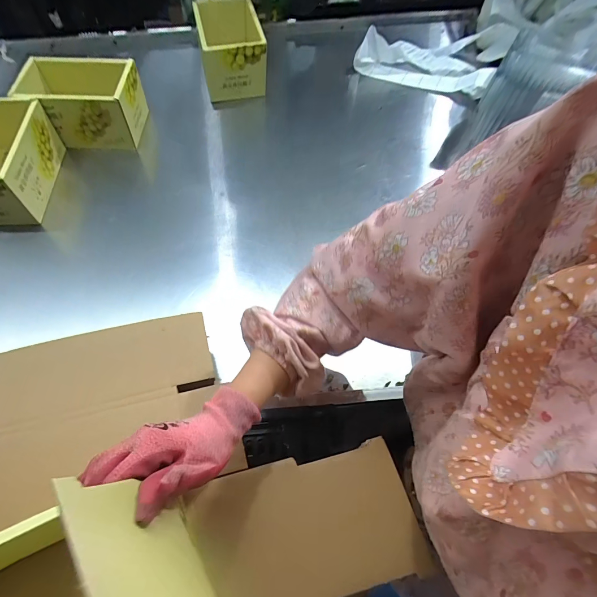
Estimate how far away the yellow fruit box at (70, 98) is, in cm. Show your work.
Opposite edges: (8, 94), (145, 97)
Real span ≈ 30.0 cm
Span in the image = √((145 - 8)² + (97 - 94)²) = 137 px
Focal length ≈ 320 px
Depth = focal length · real span / span in the image = 320 · 30.0 / 137 = 70.1 cm
